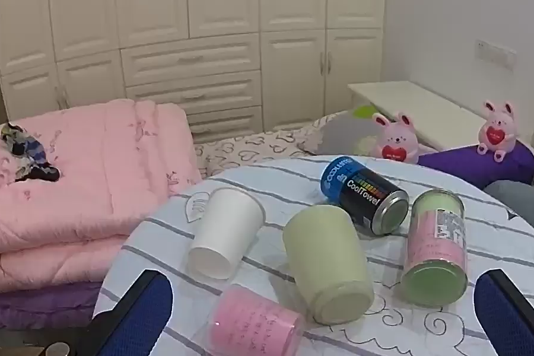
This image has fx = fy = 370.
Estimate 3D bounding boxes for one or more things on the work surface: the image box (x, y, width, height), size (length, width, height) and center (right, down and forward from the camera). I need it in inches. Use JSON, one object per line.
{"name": "light green cup", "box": [283, 205, 91, 120], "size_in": [3.7, 2.6, 2.7], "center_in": [2.2, 3.5, 13.5]}

